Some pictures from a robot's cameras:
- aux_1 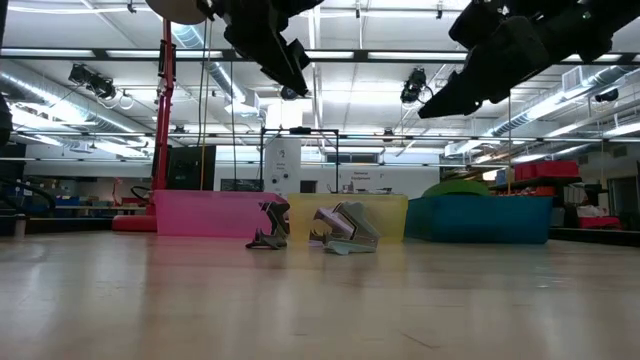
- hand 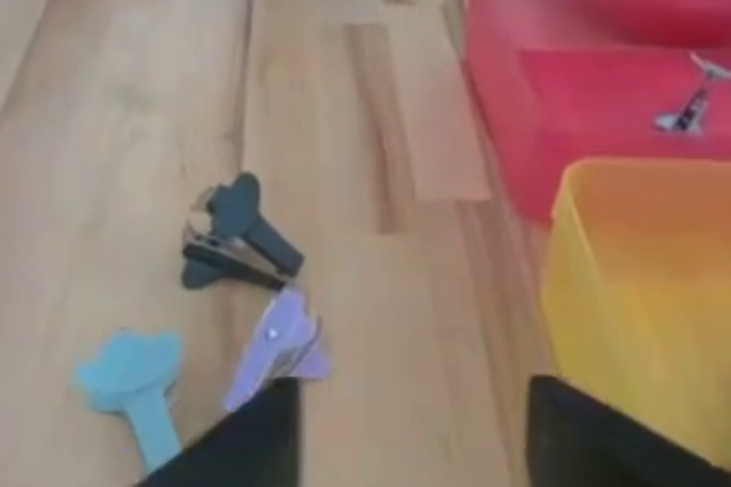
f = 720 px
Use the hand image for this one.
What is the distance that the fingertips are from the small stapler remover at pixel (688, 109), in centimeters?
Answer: 41.2
